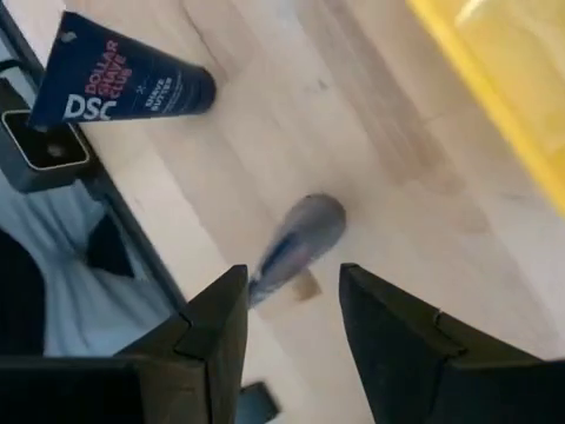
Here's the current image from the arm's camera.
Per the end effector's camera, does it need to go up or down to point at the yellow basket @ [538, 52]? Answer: Up
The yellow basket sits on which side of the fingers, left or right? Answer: Right
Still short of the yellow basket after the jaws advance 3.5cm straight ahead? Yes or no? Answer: Yes
